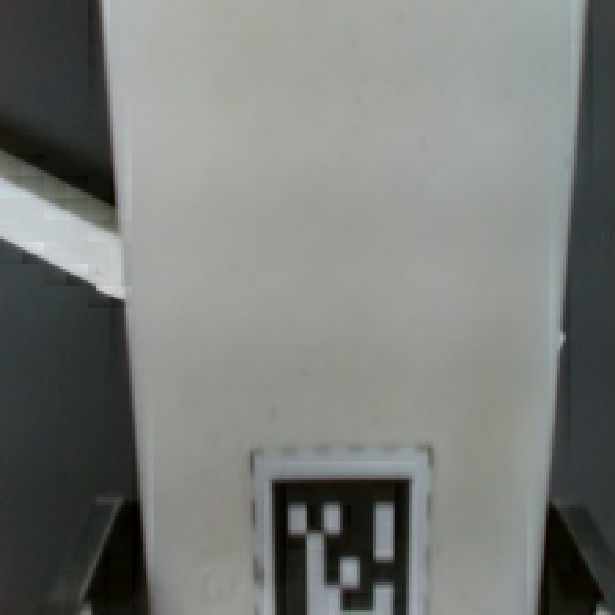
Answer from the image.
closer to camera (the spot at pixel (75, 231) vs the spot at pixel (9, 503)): the spot at pixel (75, 231)
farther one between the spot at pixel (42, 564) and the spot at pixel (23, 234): the spot at pixel (42, 564)
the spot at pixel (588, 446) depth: 11.5 inches
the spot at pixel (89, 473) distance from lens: 12.3 inches
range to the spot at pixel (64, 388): 11.9 inches
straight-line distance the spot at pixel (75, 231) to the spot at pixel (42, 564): 6.6 inches
